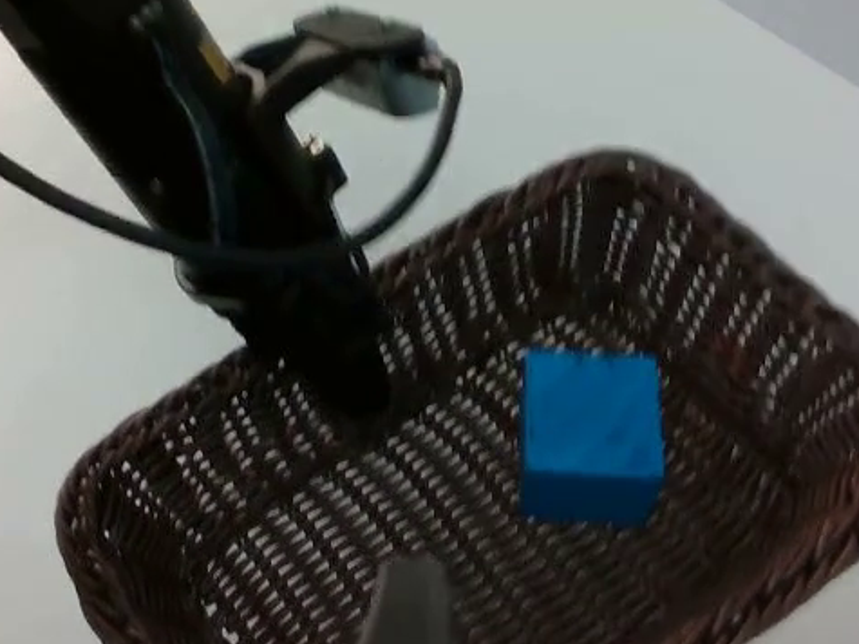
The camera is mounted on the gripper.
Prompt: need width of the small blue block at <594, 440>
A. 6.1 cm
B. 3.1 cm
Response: A

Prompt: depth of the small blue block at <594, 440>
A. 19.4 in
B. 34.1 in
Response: A

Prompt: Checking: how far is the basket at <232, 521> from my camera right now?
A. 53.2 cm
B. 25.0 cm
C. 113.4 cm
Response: A

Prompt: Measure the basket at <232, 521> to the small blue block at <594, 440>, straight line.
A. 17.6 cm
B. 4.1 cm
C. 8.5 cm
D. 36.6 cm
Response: A

